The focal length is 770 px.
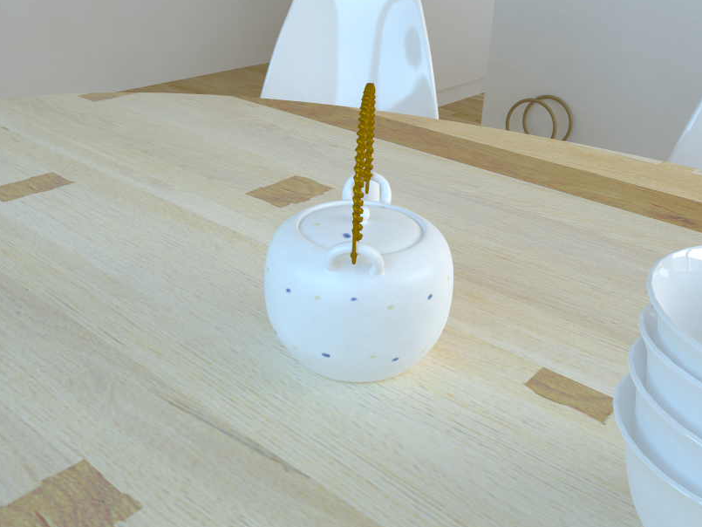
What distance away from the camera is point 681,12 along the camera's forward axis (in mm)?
2057

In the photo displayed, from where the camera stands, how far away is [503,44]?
2.43 meters

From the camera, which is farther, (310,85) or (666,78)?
(666,78)

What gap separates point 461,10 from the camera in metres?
3.85

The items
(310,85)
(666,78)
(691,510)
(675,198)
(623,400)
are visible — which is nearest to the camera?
(691,510)

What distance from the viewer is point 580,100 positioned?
233cm

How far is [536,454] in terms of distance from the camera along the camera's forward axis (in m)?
0.53

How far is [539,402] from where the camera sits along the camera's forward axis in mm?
580

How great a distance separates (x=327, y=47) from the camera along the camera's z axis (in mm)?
1699

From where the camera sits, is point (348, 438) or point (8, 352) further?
point (8, 352)

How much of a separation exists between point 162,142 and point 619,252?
624 mm

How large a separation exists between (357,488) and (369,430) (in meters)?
0.06

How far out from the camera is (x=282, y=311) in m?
0.56

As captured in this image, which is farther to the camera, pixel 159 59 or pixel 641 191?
pixel 159 59

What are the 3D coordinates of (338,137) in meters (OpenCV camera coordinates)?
(-0.02, -0.19, 1.13)

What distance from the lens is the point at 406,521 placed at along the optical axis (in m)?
0.47

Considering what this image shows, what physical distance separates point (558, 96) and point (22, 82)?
2556 millimetres

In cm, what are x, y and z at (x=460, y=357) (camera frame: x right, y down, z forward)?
(9, 7, 63)

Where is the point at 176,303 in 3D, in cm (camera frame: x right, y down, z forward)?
(-15, 3, 68)

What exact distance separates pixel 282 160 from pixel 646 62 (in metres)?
1.53

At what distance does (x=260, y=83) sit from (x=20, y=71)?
129 cm

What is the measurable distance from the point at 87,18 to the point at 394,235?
12.0 feet

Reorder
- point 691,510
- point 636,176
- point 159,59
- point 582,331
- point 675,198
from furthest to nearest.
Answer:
1. point 159,59
2. point 636,176
3. point 675,198
4. point 582,331
5. point 691,510
